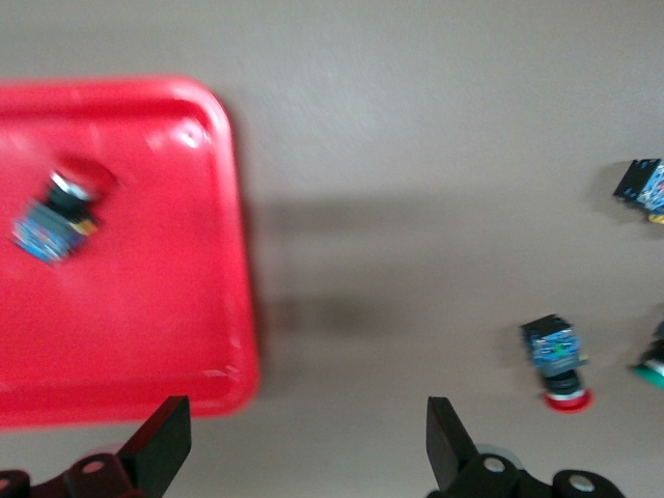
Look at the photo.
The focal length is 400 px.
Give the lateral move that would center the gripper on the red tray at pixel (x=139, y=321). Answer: left 15.7 cm
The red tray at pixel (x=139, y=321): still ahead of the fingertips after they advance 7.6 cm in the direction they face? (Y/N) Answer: Y
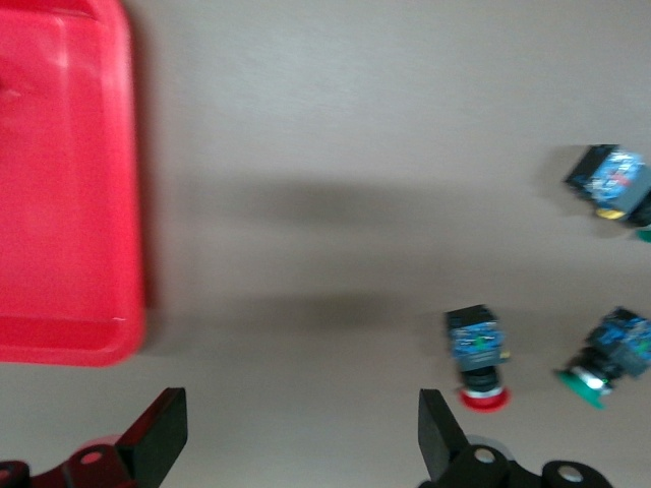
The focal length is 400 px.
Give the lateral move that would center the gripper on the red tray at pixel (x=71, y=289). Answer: left 19.0 cm
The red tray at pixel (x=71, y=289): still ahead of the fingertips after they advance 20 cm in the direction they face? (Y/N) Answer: N
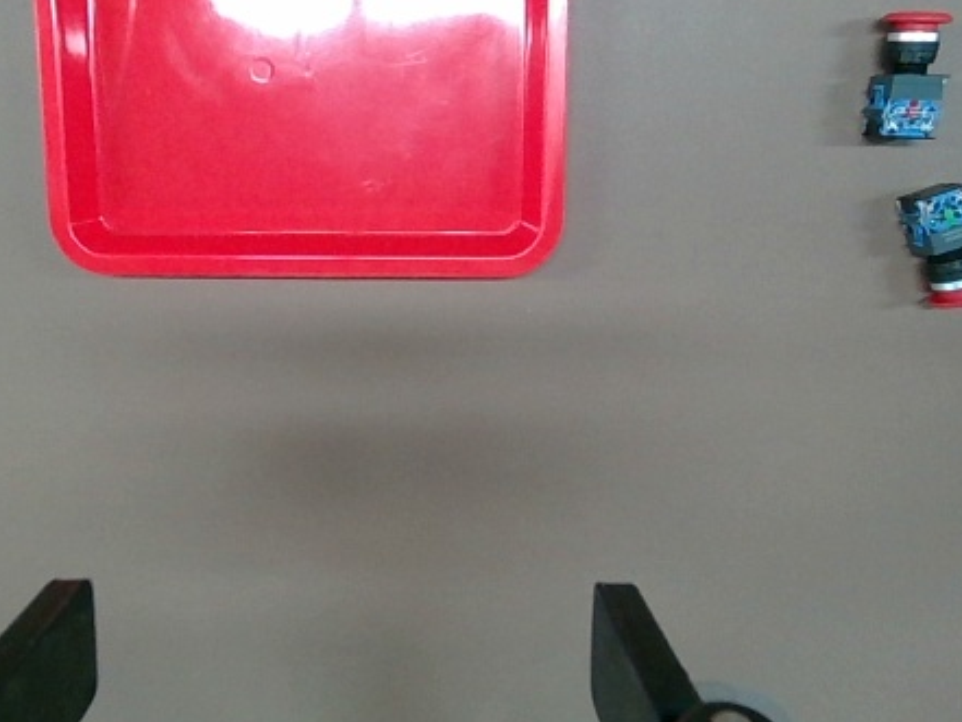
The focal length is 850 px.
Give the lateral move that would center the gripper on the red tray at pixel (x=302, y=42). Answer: left 5.4 cm
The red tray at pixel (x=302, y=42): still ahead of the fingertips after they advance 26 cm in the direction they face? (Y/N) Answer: Y
